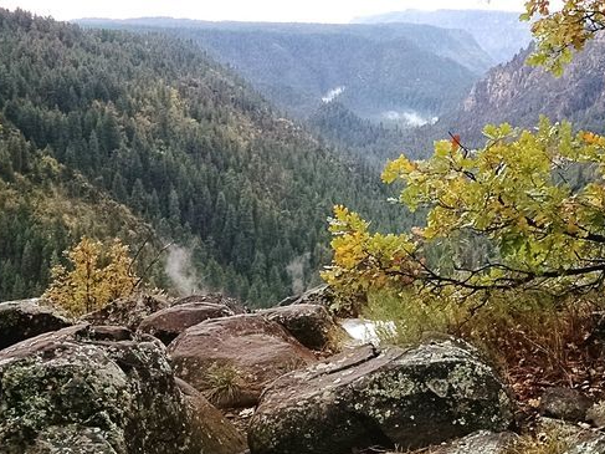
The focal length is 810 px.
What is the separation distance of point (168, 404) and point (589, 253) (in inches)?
137

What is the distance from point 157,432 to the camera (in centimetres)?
602

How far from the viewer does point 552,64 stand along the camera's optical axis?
19.6ft

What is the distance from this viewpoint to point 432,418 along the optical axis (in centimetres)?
572

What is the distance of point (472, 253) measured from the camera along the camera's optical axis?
10.1m

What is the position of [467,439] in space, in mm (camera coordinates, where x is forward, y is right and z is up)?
(5477, 1142, -1441)

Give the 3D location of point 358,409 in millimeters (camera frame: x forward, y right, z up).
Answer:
(5831, 423, -1297)

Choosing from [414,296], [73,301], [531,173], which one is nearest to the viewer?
[531,173]

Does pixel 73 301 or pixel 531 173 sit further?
pixel 73 301

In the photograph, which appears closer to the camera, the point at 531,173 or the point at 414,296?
the point at 531,173

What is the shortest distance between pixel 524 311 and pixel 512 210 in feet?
7.25

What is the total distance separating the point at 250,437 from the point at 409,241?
72.4 inches

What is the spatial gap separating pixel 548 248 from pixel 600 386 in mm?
1292

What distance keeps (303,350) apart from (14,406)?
441 centimetres

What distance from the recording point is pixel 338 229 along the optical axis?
253 inches

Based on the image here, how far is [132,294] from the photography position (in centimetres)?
1968

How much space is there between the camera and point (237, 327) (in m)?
10.3

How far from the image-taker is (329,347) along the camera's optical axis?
10035mm

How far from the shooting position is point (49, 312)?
1101cm

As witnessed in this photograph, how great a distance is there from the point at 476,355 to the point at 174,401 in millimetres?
2311

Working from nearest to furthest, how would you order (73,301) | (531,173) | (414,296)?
(531,173) < (414,296) < (73,301)

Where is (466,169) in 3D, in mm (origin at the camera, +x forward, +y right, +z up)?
(5856, 1226, 424)
